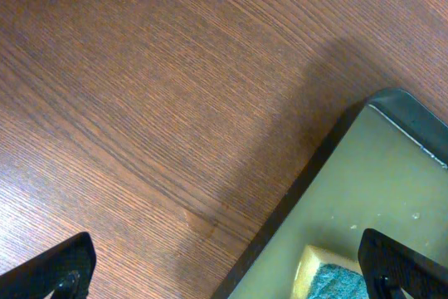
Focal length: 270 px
Does the end effector need a leftward or rightward shift to align with the shallow pale liquid at (382, 188)?
Answer: right
how much further does the gripper need to advance to be level with the shallow pale liquid at (382, 188)
Measure in cm.
Answer: 13.2
